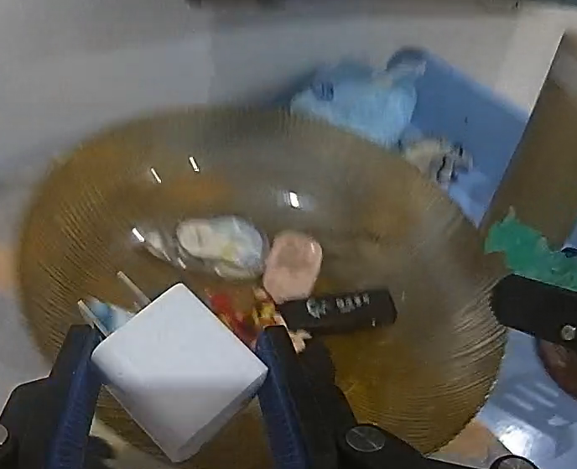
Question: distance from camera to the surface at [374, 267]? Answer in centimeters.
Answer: 36.6cm

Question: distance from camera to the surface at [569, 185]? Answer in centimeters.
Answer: 30.9cm

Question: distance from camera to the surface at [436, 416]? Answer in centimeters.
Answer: 22.9cm

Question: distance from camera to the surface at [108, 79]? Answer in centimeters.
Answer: 37.7cm

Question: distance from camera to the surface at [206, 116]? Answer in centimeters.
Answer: 34.4cm

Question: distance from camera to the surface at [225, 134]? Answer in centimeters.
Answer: 35.1cm

